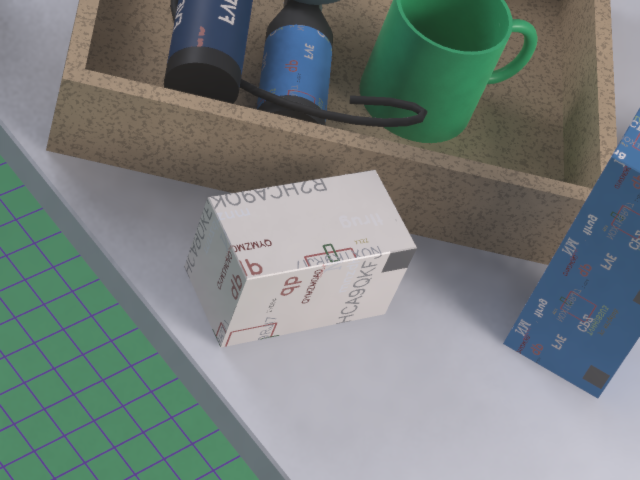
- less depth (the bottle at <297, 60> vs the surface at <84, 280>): bottle at <297, 60>
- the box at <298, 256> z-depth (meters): 1.23
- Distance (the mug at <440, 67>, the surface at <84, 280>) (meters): 0.80
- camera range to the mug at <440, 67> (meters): 1.36
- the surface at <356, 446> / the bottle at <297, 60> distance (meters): 0.30
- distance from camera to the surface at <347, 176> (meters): 1.28
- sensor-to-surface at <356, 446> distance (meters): 1.24
